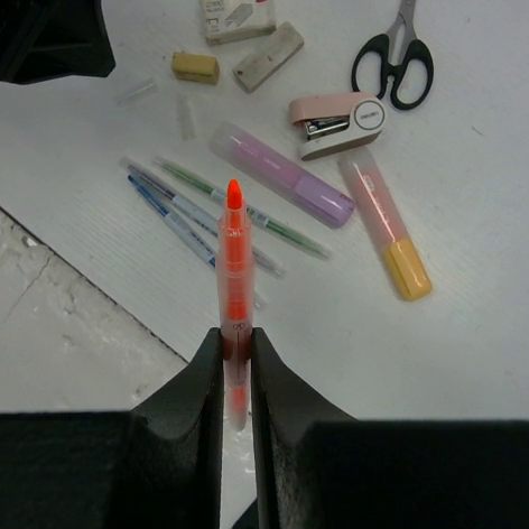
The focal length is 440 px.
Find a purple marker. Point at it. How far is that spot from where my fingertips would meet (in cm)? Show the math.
Where the fingertips would meet: at (237, 329), depth: about 14.9 cm
Purple marker: at (285, 173), depth: about 32.3 cm
Ahead = object depth - fingertip depth = 32.3 - 14.9 = 17.4 cm
Right of the fingertips: about 3.3 cm
Down from the fingertips: about -9.3 cm
Straight-line distance = sqrt(ahead^2 + right^2 + down^2) = sqrt(17.4^2 + 3.3^2 + (-9.3)^2) = 20.0 cm
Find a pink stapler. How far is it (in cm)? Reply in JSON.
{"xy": [340, 121], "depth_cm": 31.1}
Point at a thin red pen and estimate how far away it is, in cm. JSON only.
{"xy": [233, 252], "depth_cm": 11.0}
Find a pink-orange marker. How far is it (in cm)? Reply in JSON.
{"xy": [384, 225], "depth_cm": 31.8}
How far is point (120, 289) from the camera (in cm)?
35.0
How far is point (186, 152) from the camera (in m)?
0.342
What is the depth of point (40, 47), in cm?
21.7
